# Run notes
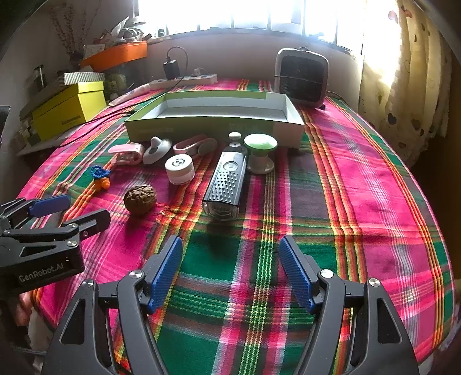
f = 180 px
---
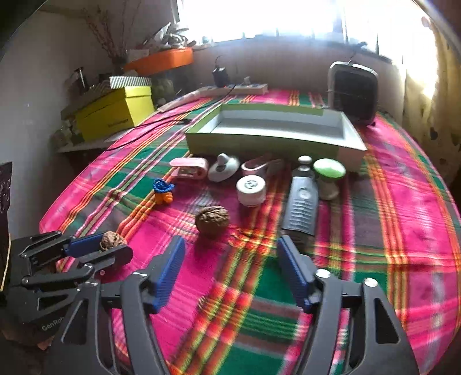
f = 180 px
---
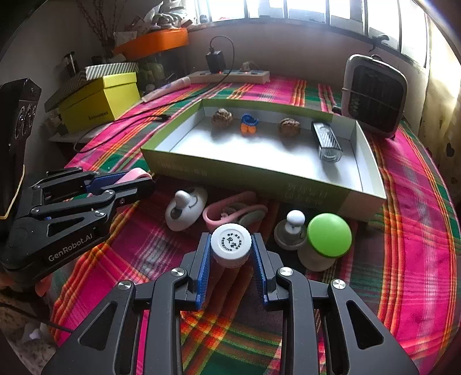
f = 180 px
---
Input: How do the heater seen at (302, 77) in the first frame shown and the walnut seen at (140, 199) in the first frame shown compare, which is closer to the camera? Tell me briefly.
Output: Pretty sure it's the walnut.
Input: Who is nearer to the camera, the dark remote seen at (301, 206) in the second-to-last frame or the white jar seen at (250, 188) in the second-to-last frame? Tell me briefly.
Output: I'd say the dark remote.
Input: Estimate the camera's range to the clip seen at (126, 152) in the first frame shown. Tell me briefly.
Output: 190 mm from the camera.
